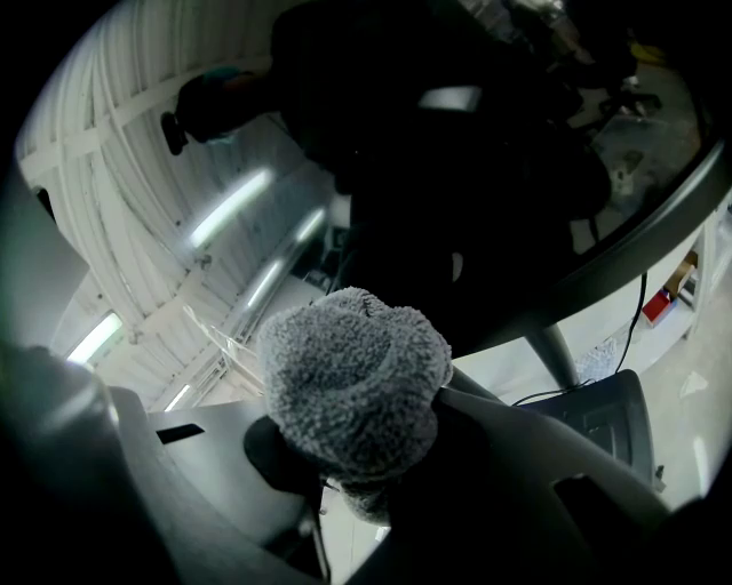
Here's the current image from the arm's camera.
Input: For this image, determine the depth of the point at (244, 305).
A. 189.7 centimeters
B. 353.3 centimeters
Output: B
